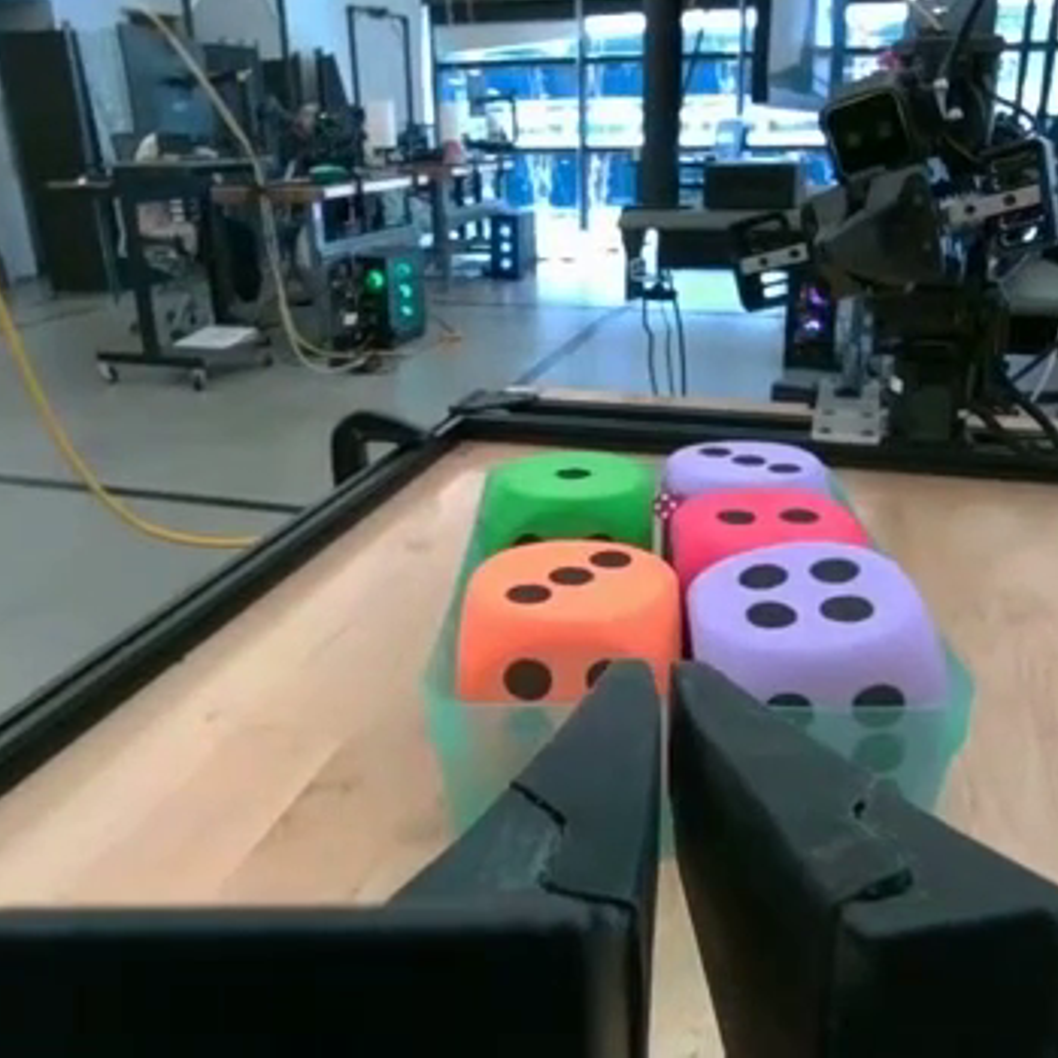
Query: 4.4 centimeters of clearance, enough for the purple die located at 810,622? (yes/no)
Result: No.
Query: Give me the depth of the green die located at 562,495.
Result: About 45.8 centimeters.
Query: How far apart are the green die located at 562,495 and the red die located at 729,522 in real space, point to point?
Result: About 8.0 centimeters.
